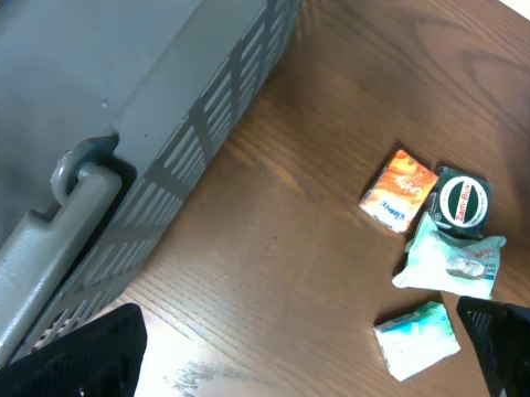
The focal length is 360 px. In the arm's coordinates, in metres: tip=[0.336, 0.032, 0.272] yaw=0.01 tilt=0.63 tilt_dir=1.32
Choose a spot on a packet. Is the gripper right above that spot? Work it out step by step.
Packet: pixel (451, 265)
Spot straight below the gripper: (261, 272)
Gap right in the image ~ 0.189 m
Gap up in the image ~ 0.010 m
Image right, in the arm's axes = (cos(yaw), sin(yaw)) = (cos(0.01), sin(0.01)) = (1.000, 0.010)
Image up, in the arm's axes = (-sin(yaw), cos(yaw)) = (-0.010, 1.000)
Move = gap right * image right + gap up * image up = 0.189 * (1.000, 0.010) + 0.010 * (-0.010, 1.000) = (0.189, 0.012) m
Goal = tip + move = (0.336, 0.032) + (0.189, 0.012) = (0.525, 0.044) m
Length of the move = sqrt(0.189**2 + 0.012**2) = 0.189 m
Lined up (within 0.02 m)? 0.189 >= 0.02, so no
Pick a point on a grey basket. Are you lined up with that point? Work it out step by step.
Grey basket: pixel (97, 78)
Spot straight below the gripper: (261, 272)
Gap right in the image ~ -0.166 m
Gap up in the image ~ 0.186 m
Image right, in the arm's axes = (cos(yaw), sin(yaw)) = (cos(0.01), sin(0.01)) = (1.000, 0.010)
Image up, in the arm's axes = (-sin(yaw), cos(yaw)) = (-0.010, 1.000)
Move = gap right * image right + gap up * image up = -0.166 * (1.000, 0.010) + 0.186 * (-0.010, 1.000) = (-0.168, 0.184) m
Goal = tip + move = (0.336, 0.032) + (-0.168, 0.184) = (0.168, 0.216) m
Length of the move = sqrt((-0.168)**2 + 0.184**2) = 0.249 m
Lined up (within 0.02 m)? 0.249 >= 0.02, so no
